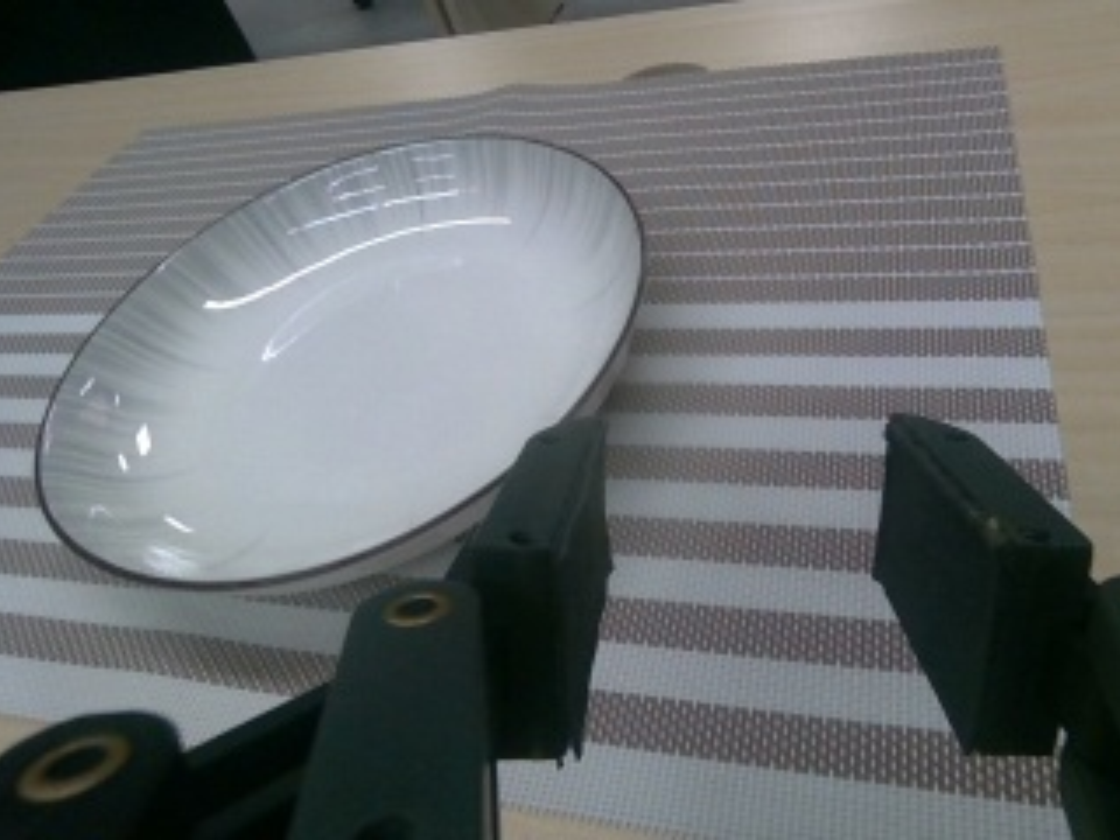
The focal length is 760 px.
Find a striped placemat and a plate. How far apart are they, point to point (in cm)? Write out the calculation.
Striped placemat: pixel (817, 176), depth ≈ 28.1 cm
Plate: pixel (316, 379), depth ≈ 25.8 cm
Gap in the image plane ≈ 19.0 cm
Depth gap = 28.1 - 25.8 = 2.3 cm
Straight-line distance = √(gap in the image plane² + depth gap²) = √(19.0² + 2.3²) = 19.1 cm
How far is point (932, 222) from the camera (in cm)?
25.3
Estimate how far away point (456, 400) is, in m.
0.24
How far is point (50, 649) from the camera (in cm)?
21.0
